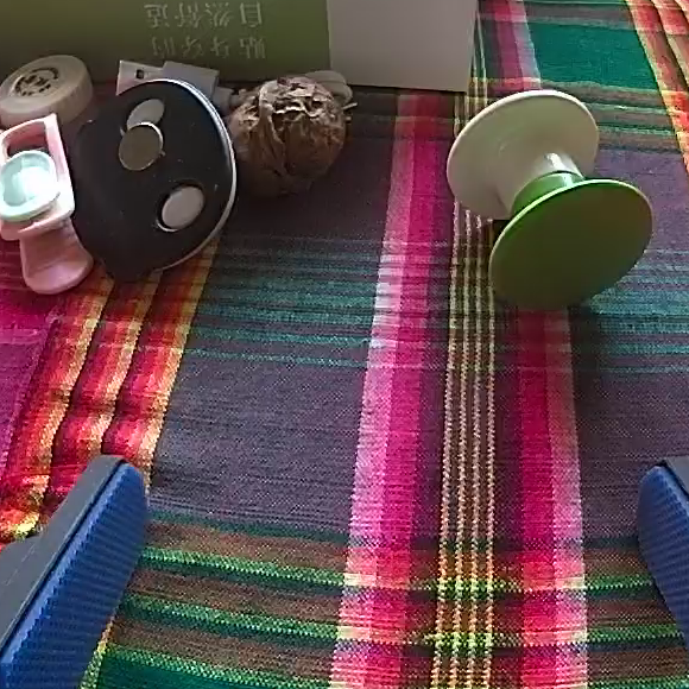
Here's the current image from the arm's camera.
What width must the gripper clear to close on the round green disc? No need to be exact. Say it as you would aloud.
Three centimetres

